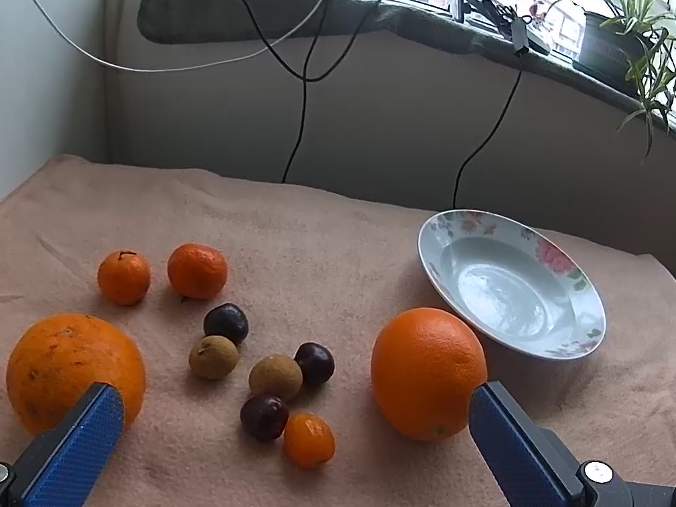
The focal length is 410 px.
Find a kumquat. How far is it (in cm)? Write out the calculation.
Position in the image: (307, 440)
Opposite edges: (283, 435), (336, 447)
Size in the image = √((336 − 283)² + (447 − 435)²) = 54 px
True size ≈ 2.6 cm
Depth = focal length × true size ÷ size in the image = 410 × 2.6 ÷ 54 = 19.7 cm
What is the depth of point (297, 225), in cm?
35.0
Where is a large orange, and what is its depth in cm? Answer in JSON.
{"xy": [428, 373], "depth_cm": 18.6}
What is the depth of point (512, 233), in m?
0.355
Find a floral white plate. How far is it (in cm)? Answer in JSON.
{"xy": [569, 289], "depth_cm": 31.1}
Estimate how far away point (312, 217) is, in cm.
36.2
